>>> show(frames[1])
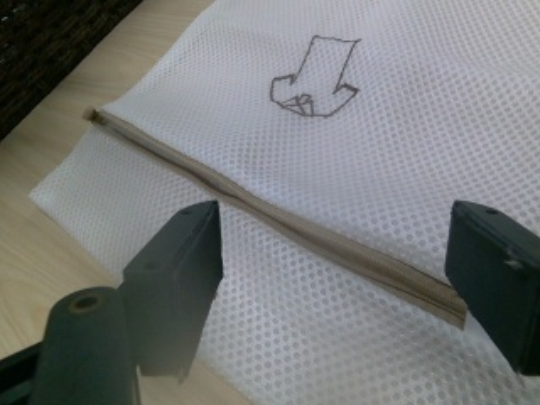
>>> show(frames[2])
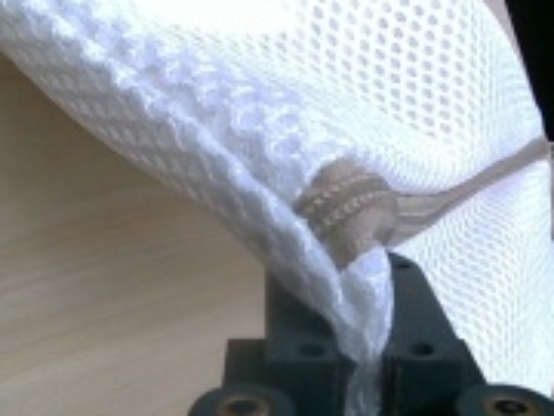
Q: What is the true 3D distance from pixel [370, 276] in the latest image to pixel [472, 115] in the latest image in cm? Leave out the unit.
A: 14.6
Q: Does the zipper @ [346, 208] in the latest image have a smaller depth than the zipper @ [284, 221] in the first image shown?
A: Yes.
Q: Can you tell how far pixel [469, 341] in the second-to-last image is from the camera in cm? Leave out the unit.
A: 12.6
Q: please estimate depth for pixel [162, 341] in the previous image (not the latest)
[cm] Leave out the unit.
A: 7.1
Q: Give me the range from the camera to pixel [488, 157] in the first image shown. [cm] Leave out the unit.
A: 15.7
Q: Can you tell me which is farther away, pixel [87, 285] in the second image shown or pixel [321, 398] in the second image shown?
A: pixel [87, 285] in the second image shown
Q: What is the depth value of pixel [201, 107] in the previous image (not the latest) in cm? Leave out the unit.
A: 24.7
